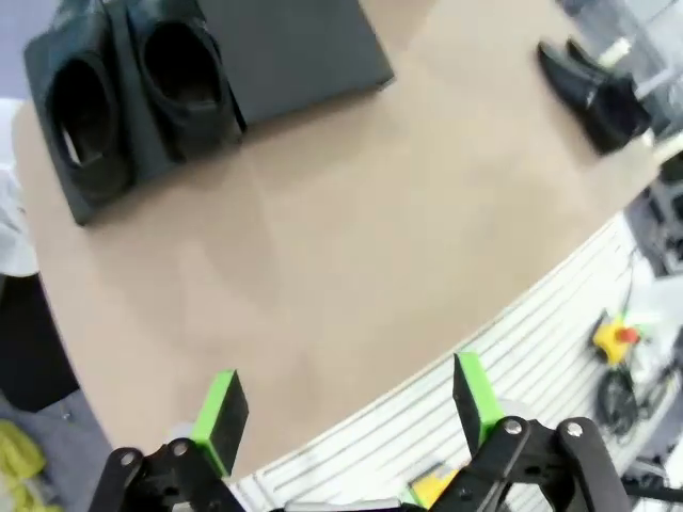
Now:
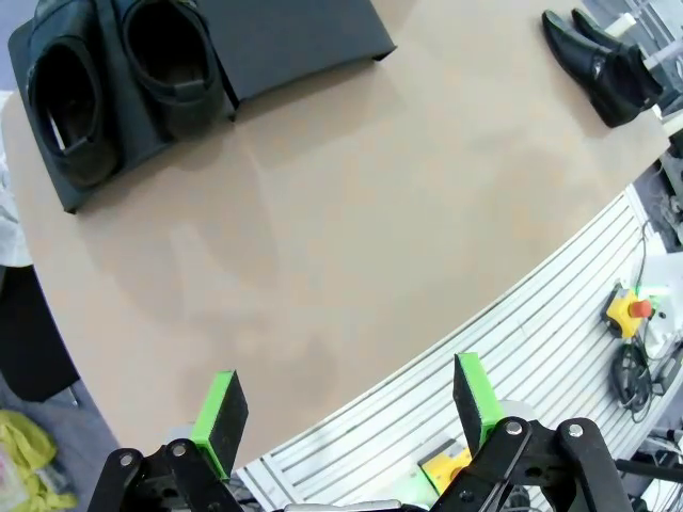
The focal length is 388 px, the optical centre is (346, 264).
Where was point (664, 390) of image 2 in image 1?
[650, 416]
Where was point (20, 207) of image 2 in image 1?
[27, 215]
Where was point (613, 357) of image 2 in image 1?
[599, 383]
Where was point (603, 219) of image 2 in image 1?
[593, 246]
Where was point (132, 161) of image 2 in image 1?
[143, 178]
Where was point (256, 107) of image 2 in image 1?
[262, 131]
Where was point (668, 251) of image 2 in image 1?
[655, 278]
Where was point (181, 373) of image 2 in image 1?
[181, 386]
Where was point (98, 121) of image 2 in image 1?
[113, 136]
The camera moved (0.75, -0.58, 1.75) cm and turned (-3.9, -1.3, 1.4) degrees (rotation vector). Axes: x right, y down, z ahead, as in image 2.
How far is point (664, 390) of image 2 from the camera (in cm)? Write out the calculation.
Match in image 1: (650, 416)
Lens distortion: too large to triangulate
Estimated depth ≈ 67.1 cm
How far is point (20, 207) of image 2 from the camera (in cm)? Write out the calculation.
Match in image 1: (27, 215)
Lens distortion: too large to triangulate
Estimated depth ≈ 35.8 cm
